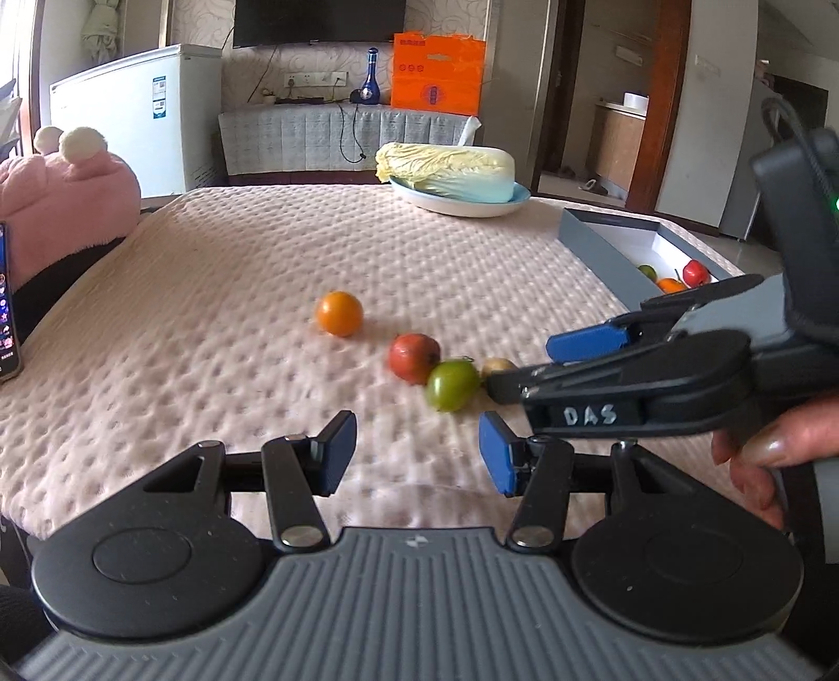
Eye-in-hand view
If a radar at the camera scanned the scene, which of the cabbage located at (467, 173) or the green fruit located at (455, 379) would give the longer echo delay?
the cabbage
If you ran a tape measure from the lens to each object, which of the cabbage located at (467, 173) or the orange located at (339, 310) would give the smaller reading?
the orange
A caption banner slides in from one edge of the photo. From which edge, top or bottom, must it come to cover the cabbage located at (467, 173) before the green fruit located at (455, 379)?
top
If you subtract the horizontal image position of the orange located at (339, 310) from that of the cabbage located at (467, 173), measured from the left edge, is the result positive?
yes
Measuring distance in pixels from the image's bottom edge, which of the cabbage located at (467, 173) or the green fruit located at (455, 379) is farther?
the cabbage
